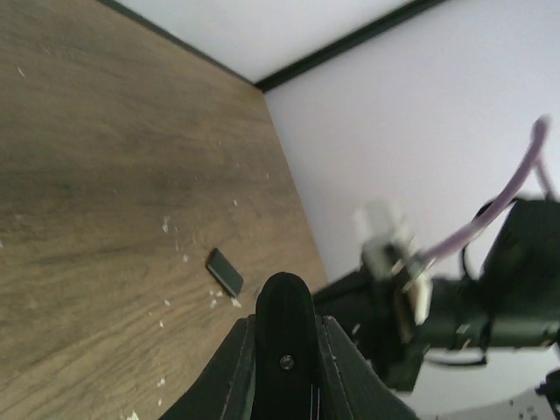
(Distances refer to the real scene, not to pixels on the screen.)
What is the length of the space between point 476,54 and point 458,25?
3.02 inches

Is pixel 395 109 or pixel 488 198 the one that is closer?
pixel 488 198

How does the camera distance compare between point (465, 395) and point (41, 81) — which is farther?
point (465, 395)

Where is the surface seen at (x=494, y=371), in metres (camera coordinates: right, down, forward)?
(0.482, 0.361, 0.773)

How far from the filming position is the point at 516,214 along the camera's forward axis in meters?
0.222

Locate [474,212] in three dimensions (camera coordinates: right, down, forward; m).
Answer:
(0.431, -0.002, 0.768)

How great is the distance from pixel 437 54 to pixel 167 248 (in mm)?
730

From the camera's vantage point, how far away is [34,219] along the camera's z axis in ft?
0.853

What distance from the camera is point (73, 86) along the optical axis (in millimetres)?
336

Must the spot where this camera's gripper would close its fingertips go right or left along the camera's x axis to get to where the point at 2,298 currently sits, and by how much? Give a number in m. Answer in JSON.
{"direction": "left", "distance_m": 0.187}

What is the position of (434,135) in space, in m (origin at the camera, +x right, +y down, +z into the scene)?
(0.347, -0.179, 0.783)

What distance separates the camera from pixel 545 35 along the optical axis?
69.3 centimetres

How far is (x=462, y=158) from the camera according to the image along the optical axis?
768 millimetres

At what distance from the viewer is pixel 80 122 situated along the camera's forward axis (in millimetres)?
329

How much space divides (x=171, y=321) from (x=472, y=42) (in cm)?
81.5

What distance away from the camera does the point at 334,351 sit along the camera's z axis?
7.0 cm

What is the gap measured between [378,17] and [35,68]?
2.370ft

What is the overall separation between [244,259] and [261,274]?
50 millimetres

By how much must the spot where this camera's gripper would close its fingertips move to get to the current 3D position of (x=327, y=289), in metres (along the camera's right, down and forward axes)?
(0.035, 0.026, 0.179)

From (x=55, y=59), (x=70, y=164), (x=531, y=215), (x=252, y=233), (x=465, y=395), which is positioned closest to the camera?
(x=531, y=215)

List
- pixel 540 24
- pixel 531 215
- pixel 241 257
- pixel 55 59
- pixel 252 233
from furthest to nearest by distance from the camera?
pixel 540 24
pixel 252 233
pixel 241 257
pixel 55 59
pixel 531 215

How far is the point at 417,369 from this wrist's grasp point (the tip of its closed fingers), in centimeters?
17.7

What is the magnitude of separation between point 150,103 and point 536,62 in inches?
30.04

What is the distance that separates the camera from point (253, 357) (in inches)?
2.76

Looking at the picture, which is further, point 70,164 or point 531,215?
point 70,164

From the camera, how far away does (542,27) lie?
0.694m

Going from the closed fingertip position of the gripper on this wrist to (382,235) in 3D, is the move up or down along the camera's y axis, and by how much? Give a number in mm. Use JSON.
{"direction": "up", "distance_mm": 20}
